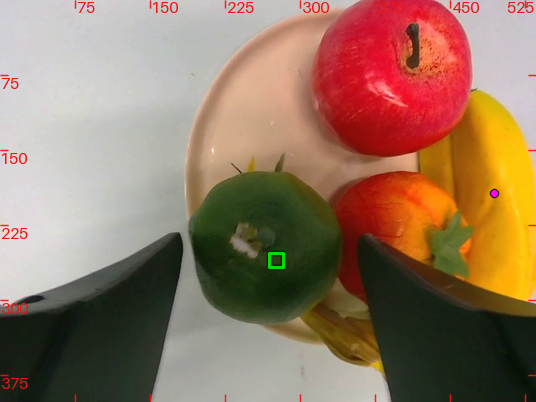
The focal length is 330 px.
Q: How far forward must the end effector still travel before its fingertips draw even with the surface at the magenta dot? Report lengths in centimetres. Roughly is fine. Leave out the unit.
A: 3
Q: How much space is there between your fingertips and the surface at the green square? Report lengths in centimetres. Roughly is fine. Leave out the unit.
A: 2
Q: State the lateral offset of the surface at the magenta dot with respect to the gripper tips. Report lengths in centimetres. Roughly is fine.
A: right by 12
